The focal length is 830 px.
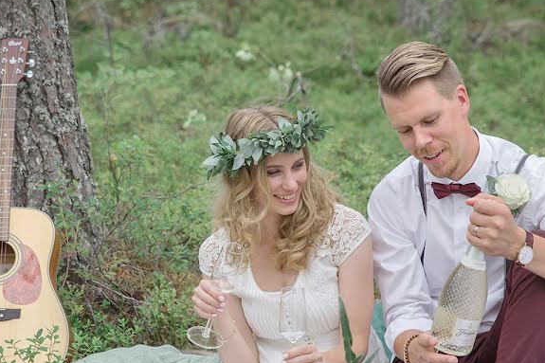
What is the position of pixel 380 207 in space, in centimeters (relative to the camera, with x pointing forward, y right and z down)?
(377, 50, 12)

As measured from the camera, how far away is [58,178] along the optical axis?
4.91 m

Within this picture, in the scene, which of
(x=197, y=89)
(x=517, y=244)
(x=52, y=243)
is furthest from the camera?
(x=197, y=89)

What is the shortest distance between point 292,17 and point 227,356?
26.8 feet

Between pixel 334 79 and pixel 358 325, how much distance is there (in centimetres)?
645

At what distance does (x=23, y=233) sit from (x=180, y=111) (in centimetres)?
413

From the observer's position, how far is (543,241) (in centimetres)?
301

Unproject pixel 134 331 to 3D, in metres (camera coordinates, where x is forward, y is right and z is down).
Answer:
(4.86, -0.81, 0.88)

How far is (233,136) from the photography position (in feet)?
12.2

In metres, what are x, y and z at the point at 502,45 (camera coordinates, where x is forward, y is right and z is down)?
(10.49, 2.95, -1.75)

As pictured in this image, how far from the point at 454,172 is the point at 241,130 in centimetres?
96

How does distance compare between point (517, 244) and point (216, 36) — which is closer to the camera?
point (517, 244)

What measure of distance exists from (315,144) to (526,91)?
9.79 feet

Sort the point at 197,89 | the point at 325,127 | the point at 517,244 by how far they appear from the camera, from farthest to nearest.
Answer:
the point at 197,89
the point at 325,127
the point at 517,244

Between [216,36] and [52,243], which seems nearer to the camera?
[52,243]

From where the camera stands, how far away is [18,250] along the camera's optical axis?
4.50m

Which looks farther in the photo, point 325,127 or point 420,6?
point 420,6

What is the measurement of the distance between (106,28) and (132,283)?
554cm

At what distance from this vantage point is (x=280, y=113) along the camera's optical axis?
3.74 metres

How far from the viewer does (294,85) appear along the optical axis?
9.04m

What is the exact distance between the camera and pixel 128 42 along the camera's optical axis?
10.9m

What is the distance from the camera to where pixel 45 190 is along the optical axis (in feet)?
16.2

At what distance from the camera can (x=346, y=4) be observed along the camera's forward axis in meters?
11.9
